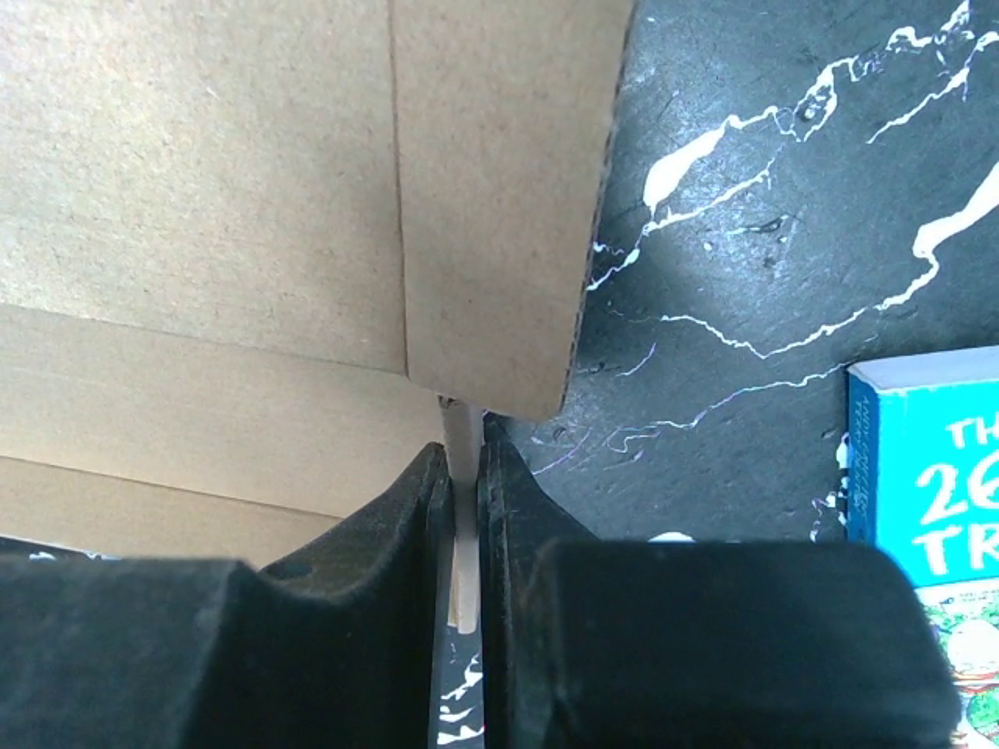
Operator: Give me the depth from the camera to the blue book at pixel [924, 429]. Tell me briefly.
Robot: 158 mm from the camera.
